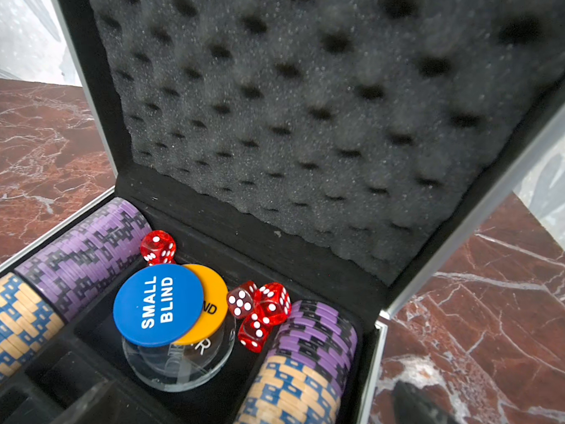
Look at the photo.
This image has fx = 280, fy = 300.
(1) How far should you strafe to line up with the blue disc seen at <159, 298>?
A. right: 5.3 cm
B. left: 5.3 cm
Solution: B
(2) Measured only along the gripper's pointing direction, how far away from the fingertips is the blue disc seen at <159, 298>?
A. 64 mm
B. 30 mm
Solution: A
